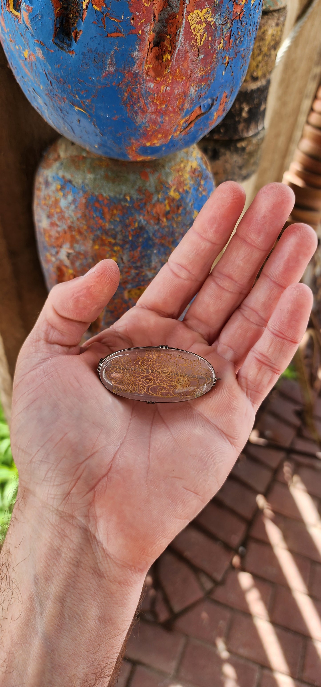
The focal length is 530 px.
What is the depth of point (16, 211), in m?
0.29
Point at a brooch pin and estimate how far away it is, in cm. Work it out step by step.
Position in the image: (156, 374)
Endpoints: (97, 369), (216, 377)
Size in pixels = sqrt((216 - 97)^2 + (377 - 369)^2) = 119 px
Actual size ≈ 5.5 cm
Distance = focal length * actual size / size in pixels = 530 * 5.5 / 119 = 24.5 cm
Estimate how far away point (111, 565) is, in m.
0.21
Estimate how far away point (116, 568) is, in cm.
21.1
